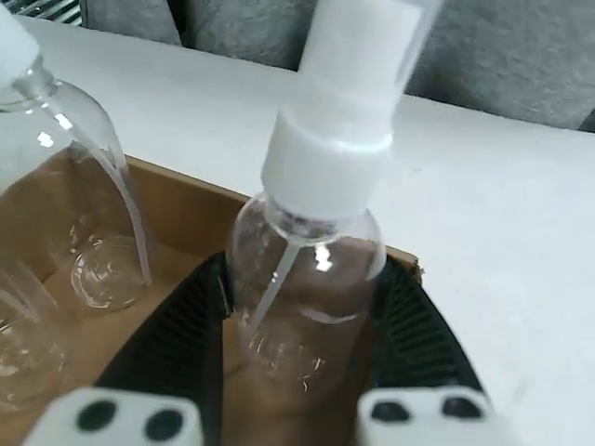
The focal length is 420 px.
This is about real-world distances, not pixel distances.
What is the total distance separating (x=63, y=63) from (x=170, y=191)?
21.2 cm

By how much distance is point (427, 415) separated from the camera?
0.076 meters

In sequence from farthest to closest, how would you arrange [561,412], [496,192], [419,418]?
[496,192], [561,412], [419,418]

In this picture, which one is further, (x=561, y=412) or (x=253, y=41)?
(x=253, y=41)

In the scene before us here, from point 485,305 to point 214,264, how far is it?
0.443 feet

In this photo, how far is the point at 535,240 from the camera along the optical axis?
228 millimetres

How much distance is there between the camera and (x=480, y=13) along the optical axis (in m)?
0.284

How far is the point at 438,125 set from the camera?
0.290m

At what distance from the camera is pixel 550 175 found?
0.867 feet

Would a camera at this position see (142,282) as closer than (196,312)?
No

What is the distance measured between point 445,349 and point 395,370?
1.4cm

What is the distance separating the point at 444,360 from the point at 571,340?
0.138 m

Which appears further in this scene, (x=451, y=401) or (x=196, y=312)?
(x=196, y=312)

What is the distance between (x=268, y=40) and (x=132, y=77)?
11.3cm

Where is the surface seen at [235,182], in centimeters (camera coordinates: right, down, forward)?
(-4.2, -2.4, 25.0)

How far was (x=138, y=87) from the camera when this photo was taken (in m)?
0.301

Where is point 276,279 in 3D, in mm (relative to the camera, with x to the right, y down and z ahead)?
(-8, 16, 120)

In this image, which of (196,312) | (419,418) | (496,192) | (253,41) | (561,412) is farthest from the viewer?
(253,41)

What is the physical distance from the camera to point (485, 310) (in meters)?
0.198

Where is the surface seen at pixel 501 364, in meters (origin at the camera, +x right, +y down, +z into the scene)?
(0.085, 0.062, 0.183)

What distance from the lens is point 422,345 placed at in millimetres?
96

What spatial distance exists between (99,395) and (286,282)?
0.180ft

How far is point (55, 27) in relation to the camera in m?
0.346
